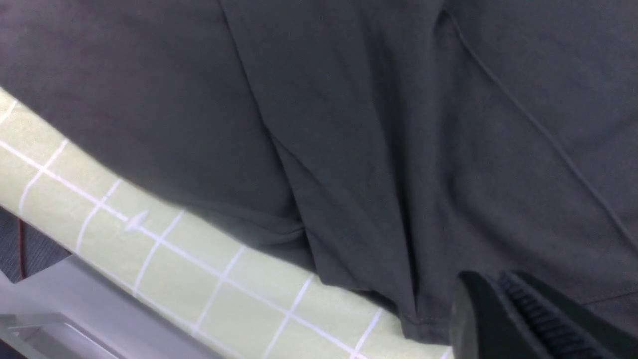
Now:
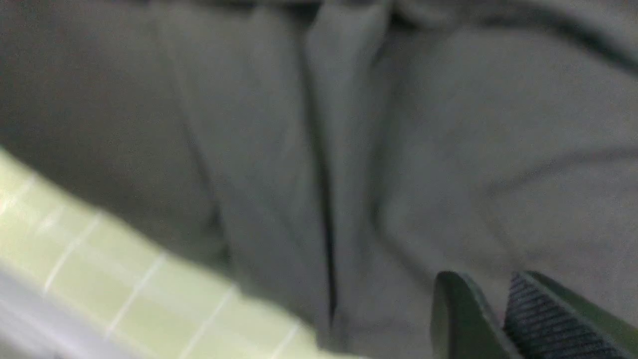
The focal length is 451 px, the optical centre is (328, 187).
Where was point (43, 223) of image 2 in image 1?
[131, 222]
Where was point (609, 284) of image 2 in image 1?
out of view
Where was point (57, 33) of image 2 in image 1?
[132, 46]
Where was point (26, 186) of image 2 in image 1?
[112, 188]
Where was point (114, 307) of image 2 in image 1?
[201, 298]
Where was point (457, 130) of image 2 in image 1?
[531, 91]
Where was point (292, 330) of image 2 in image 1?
[377, 312]
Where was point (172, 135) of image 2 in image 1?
[242, 128]
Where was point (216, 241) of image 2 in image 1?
[292, 226]
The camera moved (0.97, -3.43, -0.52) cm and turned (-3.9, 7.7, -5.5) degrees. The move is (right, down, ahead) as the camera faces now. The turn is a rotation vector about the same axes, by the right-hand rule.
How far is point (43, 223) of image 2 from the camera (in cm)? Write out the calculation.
Match in image 1: (131, 222)
Lens distortion: small
Without the rotation = (131, 222) rotated by (3.9, -7.7, 5.5) degrees = (53, 169)
Parallax in y = 169 - 223 = -54 px
Pixels from centre = 169 - 187 = -18 px
Depth = (focal length * move down - pixels from centre * move ahead) / parallax = (451 * (-3.43) - (-18) * (-0.52)) / (-54) = (-1546.93 - 9.36) / (-54) = -1556.29 / (-54) = 28.8 cm
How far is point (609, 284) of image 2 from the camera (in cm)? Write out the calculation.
Match in image 1: out of view, so can't triangulate
Depth by eye ~ 32.2 cm
